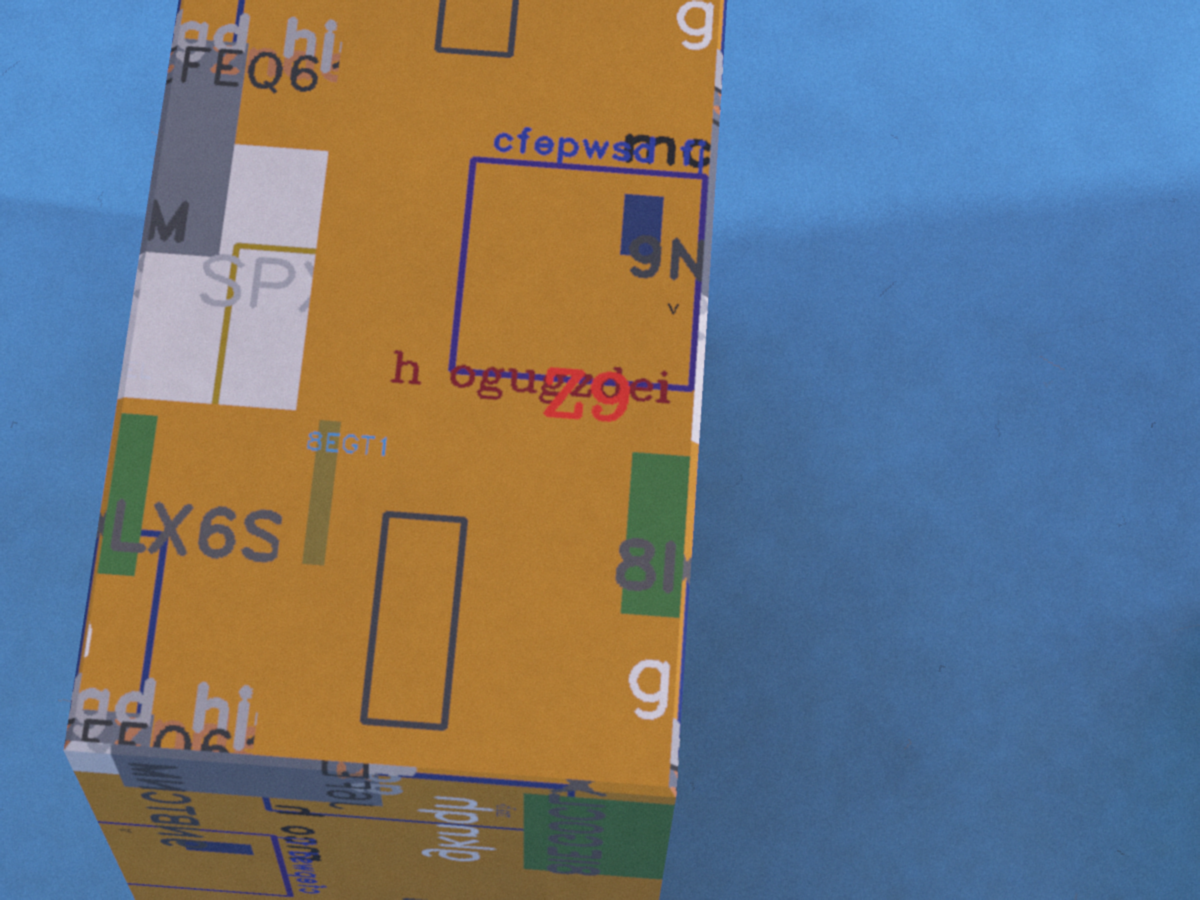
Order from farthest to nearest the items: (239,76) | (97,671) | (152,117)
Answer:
(152,117)
(239,76)
(97,671)

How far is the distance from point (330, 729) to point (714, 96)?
82mm

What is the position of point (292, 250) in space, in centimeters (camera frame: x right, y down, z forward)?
(-3.3, -2.1, 30.8)

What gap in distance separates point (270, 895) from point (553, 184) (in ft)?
0.290

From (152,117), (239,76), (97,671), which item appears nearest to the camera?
(97,671)

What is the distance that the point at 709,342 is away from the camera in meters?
0.537

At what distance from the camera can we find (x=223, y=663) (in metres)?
0.289

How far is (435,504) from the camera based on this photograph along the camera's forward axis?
0.296m

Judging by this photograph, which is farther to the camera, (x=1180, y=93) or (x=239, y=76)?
(x=1180, y=93)

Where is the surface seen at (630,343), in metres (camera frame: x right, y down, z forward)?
(0.003, -0.011, 0.304)

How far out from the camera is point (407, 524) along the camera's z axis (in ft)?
0.969

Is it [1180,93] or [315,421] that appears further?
[1180,93]

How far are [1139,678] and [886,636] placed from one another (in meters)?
0.045

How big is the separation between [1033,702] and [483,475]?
0.769 feet

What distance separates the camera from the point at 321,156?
312 mm

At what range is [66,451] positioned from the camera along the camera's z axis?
0.525 meters

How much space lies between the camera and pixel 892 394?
53.4cm

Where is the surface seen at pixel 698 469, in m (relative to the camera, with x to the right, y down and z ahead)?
(0.018, 0.004, 0.527)

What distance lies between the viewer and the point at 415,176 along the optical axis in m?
0.311

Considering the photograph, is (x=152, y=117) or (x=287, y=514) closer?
(x=287, y=514)

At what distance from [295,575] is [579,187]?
0.174 feet

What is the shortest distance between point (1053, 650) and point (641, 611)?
23.6 centimetres

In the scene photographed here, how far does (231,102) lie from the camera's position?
315 mm
